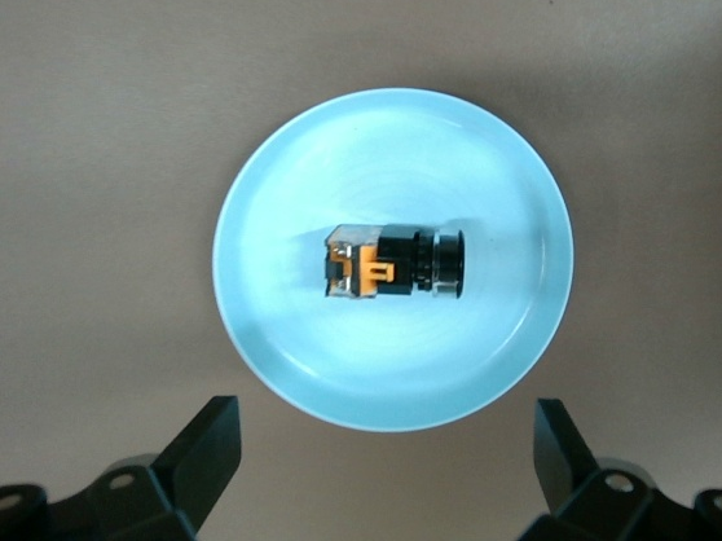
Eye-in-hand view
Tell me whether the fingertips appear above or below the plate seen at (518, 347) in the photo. Below
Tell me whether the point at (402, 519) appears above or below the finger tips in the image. Below
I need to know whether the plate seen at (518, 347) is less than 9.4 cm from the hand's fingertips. No
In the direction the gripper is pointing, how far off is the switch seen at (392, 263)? 0.074 m
